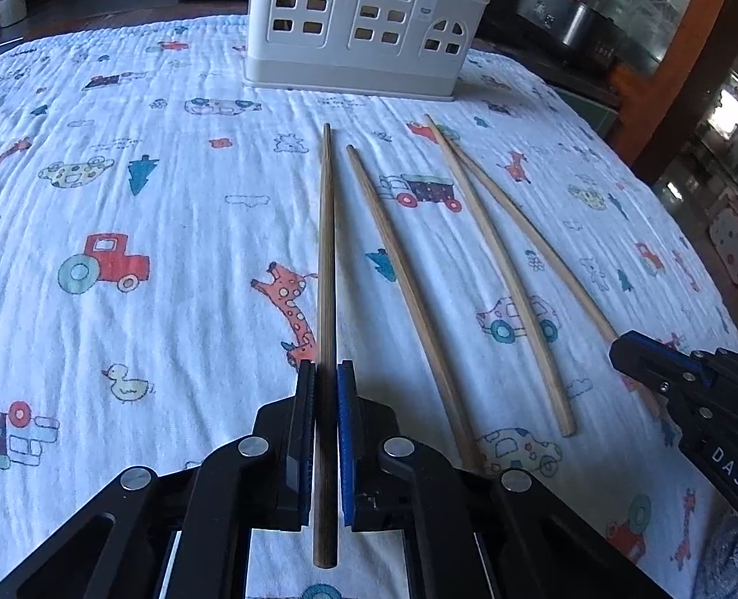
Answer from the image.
Input: Tell me the distance from the viewpoint to the point at (478,134). Use cm. A rough figure will do. Return JSON.
Output: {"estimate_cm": 29}
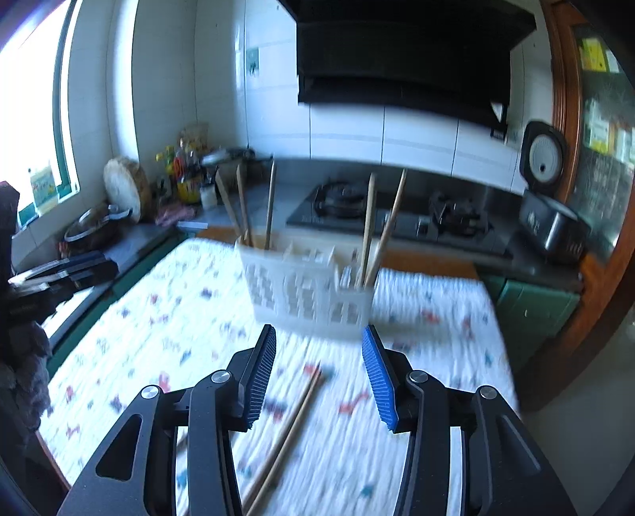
Input: Tell me the distance from the viewpoint to the point at (299,156). Use cm. A rough figure will do. Return JSON.
Output: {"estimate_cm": 108}
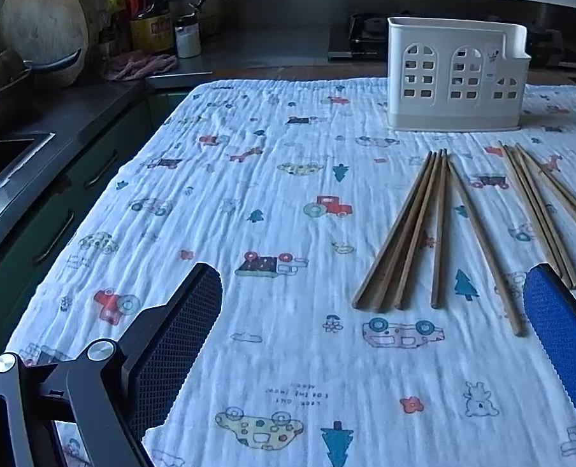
Input: Tell me the distance from the viewpoint to the point at (257,9). Use cm. A rough figure will do. Return JSON.
Output: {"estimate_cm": 117}
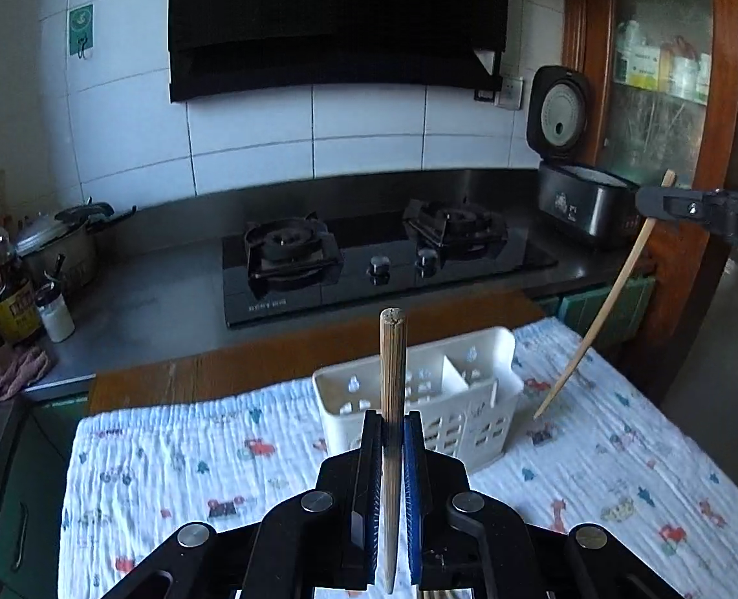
Input: Tell me the distance from the viewpoint to the point at (710,357). Use cm. A rough figure will do. Return JSON.
Output: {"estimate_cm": 119}
